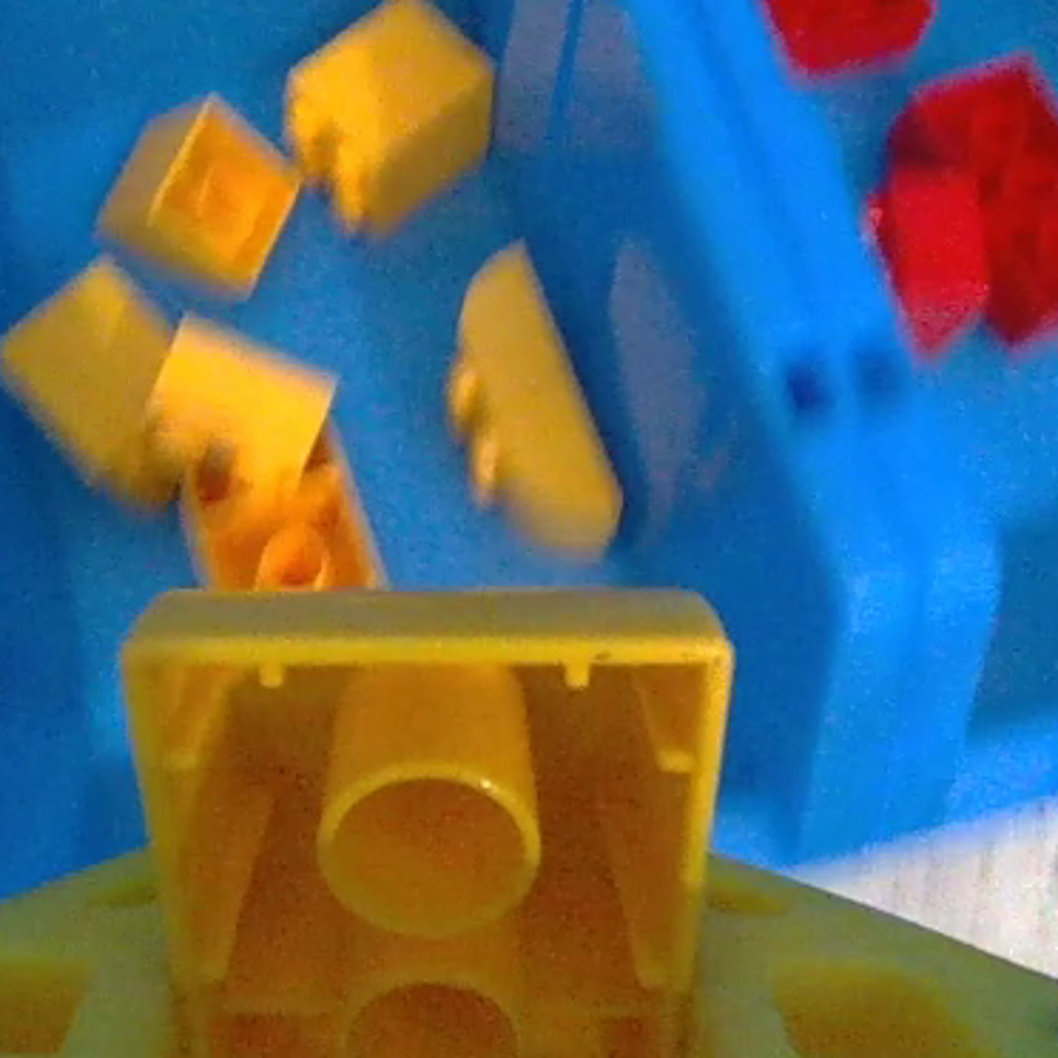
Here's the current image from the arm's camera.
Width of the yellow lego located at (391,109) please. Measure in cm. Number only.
5.1
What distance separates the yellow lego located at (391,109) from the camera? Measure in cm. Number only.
25.8
